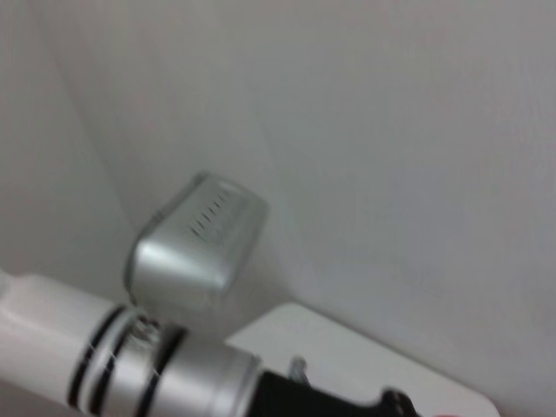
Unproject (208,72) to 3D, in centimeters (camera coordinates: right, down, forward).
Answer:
(-10.3, -18.6, 71.7)

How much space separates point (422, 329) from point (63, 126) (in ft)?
3.51

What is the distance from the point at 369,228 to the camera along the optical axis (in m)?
0.58

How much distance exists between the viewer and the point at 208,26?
25.90 inches

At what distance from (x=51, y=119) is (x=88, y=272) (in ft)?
1.43

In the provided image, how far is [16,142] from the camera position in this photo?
4.094ft

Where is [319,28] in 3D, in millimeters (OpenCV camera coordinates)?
(33, -170, 495)

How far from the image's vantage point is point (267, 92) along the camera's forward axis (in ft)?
2.04

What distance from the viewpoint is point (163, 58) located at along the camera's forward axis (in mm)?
810

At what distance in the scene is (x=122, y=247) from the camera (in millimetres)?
1519

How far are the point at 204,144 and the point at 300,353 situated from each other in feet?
1.17

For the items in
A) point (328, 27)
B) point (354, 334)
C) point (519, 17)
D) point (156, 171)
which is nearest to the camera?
point (519, 17)

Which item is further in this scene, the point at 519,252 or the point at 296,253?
the point at 296,253

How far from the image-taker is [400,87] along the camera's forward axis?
44.6 centimetres

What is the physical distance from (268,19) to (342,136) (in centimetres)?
14.6

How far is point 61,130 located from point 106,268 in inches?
16.32

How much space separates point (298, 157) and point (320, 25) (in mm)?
175

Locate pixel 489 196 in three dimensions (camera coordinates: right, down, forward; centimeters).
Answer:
(16.3, -1.0, 42.1)

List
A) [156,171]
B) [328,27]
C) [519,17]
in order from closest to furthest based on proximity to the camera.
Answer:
1. [519,17]
2. [328,27]
3. [156,171]

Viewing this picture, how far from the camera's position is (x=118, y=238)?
4.925 ft

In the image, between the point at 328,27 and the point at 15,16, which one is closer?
the point at 328,27

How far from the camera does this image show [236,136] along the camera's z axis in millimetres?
737

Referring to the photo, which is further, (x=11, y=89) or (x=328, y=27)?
(x=11, y=89)
